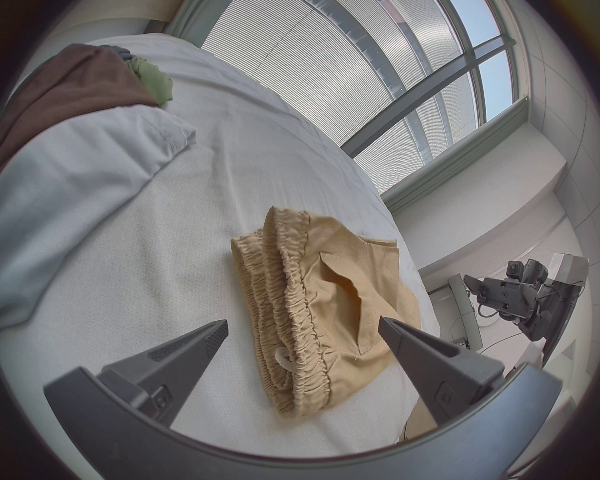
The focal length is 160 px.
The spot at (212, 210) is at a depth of 151 mm.
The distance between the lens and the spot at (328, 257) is 191 mm.
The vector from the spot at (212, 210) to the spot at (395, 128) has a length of 1600 mm.
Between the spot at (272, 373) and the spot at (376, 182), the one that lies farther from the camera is the spot at (376, 182).
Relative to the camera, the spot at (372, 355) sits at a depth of 137 mm.
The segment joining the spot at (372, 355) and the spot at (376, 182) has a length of 1791 mm.
